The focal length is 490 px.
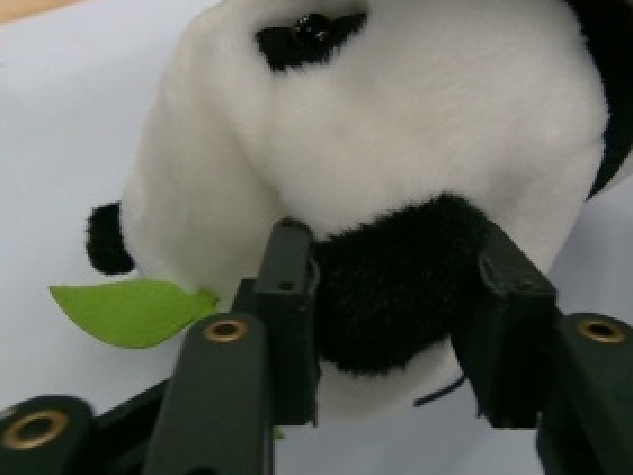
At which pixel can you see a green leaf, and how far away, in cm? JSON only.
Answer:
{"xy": [131, 309], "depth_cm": 14.1}

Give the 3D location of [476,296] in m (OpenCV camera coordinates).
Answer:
(0.027, 0.010, 0.082)

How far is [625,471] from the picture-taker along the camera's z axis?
48 millimetres

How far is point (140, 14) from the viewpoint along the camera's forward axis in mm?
304

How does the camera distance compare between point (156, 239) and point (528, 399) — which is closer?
point (528, 399)

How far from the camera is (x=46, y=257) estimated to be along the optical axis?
0.191 m

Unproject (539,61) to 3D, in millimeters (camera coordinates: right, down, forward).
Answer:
(53, -42, 112)

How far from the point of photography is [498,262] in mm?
83

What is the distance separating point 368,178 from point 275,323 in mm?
51

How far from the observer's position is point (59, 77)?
25.6 centimetres

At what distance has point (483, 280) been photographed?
0.079 m

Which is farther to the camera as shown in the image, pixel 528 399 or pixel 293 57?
pixel 293 57

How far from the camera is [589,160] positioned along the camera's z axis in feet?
0.395

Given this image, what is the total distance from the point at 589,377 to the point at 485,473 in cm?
12.2

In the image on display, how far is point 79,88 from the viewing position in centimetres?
25.3

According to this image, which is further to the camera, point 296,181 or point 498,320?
point 296,181

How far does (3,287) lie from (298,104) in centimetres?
13.6

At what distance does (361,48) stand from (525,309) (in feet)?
0.246
